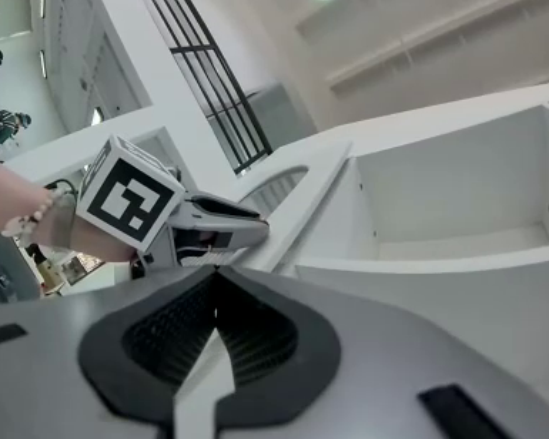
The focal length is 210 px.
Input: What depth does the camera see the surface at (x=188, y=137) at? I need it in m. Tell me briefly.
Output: Roughly 1.64 meters from the viewpoint.
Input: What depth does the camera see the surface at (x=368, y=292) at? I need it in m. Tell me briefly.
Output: Roughly 0.23 meters from the viewpoint.
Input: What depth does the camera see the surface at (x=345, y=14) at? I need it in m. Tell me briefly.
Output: Roughly 2.69 meters from the viewpoint.
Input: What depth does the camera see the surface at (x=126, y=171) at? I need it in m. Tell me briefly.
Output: Roughly 0.13 meters from the viewpoint.
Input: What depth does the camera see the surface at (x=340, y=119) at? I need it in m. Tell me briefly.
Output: Roughly 4.09 meters from the viewpoint.
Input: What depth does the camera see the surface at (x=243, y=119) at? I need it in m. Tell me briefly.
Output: Roughly 2.45 meters from the viewpoint.
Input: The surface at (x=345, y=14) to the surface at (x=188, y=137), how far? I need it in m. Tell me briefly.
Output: Roughly 3.58 meters in a straight line.
